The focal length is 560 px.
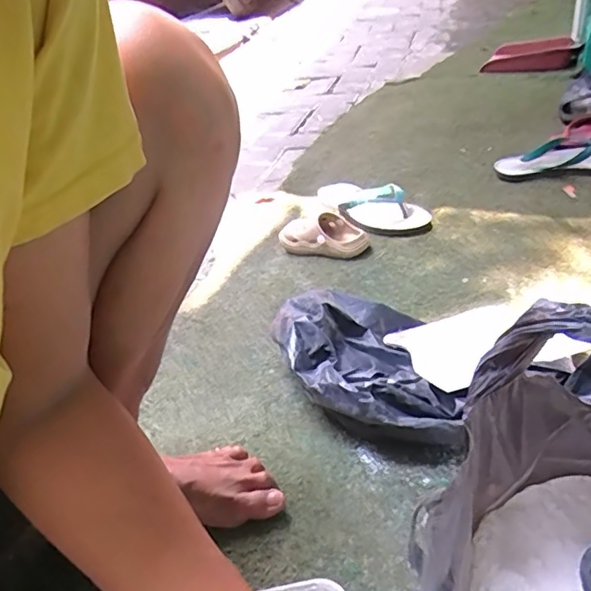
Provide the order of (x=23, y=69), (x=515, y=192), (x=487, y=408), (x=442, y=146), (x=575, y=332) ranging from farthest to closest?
(x=442, y=146)
(x=515, y=192)
(x=487, y=408)
(x=575, y=332)
(x=23, y=69)

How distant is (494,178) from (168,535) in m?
0.982

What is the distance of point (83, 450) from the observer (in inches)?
12.50

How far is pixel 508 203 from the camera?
1.029m

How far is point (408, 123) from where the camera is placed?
1428 millimetres

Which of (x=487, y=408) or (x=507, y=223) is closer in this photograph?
(x=487, y=408)

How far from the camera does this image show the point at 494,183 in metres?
1.085

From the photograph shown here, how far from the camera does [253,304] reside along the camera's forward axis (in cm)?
83.3

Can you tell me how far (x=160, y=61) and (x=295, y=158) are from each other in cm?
109.4

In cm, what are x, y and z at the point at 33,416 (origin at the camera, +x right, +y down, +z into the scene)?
(-14.7, 6.8, 31.5)

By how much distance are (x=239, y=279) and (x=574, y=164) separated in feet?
2.246

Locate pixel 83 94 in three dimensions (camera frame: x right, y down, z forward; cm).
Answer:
(-8.6, -8.1, 22.7)

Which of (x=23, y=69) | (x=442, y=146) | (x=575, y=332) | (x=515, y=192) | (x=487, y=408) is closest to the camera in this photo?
(x=23, y=69)

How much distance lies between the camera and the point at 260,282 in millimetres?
887

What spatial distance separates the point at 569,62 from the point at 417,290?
129.1cm

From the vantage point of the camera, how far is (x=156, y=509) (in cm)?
31.5

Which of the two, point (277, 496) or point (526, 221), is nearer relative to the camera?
point (277, 496)

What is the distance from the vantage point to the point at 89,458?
317mm

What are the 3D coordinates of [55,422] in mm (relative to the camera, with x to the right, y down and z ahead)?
(-137, 72, 318)

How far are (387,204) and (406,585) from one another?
0.673 metres

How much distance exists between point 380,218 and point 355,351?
1.313ft

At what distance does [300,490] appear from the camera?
1.780ft
